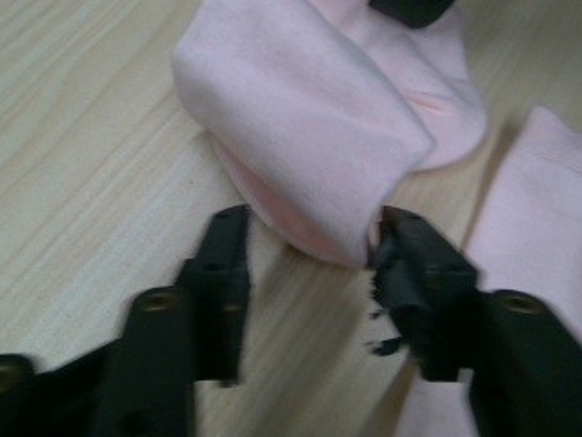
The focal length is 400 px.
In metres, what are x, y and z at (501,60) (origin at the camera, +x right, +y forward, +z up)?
(0.083, 0.157, 0.062)

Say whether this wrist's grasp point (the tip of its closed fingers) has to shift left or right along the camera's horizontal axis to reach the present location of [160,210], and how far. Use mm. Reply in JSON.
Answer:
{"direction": "left", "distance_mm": 49}

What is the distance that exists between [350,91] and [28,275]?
110 mm

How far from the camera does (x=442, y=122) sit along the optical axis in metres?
0.128

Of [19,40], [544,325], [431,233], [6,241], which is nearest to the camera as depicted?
[544,325]

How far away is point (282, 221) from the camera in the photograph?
10.5 centimetres

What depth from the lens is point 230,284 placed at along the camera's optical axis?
7.1 centimetres

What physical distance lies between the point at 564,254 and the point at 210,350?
0.120 meters

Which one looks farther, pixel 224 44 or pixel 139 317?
pixel 224 44

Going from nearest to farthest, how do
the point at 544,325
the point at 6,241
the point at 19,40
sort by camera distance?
the point at 544,325 < the point at 6,241 < the point at 19,40

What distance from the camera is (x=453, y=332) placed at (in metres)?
0.074

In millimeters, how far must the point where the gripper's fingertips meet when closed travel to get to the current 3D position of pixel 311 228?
16

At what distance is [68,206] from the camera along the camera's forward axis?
12.9 cm

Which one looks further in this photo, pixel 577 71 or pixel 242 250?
pixel 577 71

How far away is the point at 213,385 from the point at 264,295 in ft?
0.096

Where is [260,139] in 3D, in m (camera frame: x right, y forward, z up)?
(-0.007, 0.093, 0.019)

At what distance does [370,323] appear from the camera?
119 mm

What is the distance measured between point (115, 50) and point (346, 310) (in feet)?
0.429

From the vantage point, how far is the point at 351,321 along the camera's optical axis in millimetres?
119

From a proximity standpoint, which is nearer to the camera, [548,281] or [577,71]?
[548,281]

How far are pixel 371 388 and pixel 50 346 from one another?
0.095 m

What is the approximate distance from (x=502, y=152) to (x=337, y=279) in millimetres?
77

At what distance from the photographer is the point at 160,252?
0.408 ft

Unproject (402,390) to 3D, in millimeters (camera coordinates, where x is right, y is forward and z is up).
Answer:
(32, 113, -49)

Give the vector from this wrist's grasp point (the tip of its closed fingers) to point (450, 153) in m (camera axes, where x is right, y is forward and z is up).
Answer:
(0.047, 0.021, 0.029)

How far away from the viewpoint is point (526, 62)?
0.157 metres

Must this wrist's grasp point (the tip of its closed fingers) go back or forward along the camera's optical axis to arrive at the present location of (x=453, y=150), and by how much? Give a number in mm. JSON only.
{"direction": "forward", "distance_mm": 21}
